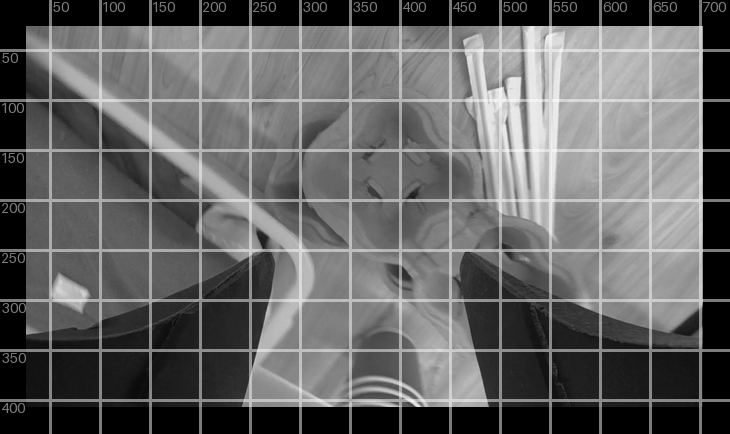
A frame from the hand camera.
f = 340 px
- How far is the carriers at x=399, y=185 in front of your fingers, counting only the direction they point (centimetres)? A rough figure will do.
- 11 centimetres.
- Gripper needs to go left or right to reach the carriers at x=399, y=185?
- Right.
